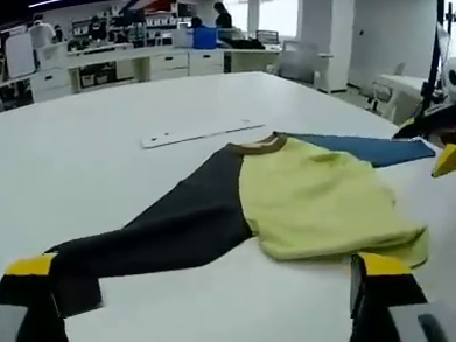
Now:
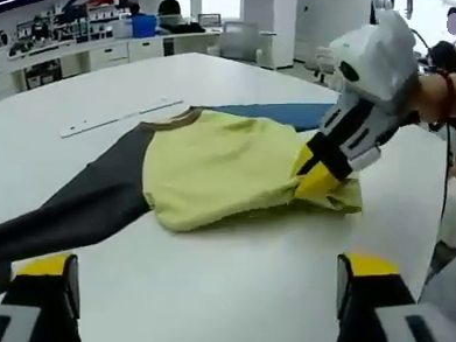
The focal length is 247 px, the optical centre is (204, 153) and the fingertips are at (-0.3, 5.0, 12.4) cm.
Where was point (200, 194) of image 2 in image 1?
[303, 226]
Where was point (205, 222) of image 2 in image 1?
[311, 254]
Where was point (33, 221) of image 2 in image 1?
[134, 236]
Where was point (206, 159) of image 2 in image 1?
[300, 190]
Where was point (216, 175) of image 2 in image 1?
[314, 208]
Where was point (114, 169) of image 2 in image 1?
[211, 190]
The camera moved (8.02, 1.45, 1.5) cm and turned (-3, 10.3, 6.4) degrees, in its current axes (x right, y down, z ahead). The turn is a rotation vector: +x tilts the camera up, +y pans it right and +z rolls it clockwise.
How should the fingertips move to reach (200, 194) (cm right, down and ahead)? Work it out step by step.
Same point in image 1: (303, 226)
Lens distortion: too large to triangulate
Depth ≈ 28.9 cm
Right of the camera = (x - centre x) · depth / focal length = (200 - 204) · 28.9 / 247 = -0.5 cm
Down from the camera = (y - centre y) · depth / focal length = (194 - 153) · 28.9 / 247 = 4.8 cm
From the fingertips = (right, down, depth) - fingertips = (-0.5, 4.8, 28.9) - (-0.3, 5.0, 12.4) = (-0.2, -0.2, 16.5) cm
Between the fingers? no
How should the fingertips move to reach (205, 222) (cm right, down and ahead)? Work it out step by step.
Same point in image 1: (311, 254)
Lens distortion: too large to triangulate
Depth ≈ 25.1 cm
Right of the camera ≈ 0.1 cm
Down from the camera ≈ 7.2 cm
From the fingertips = (right, down, depth) - fingertips = (0.1, 7.2, 25.1) - (-0.3, 5.0, 12.4) = (0.4, 2.2, 12.7) cm
Between the fingers? no
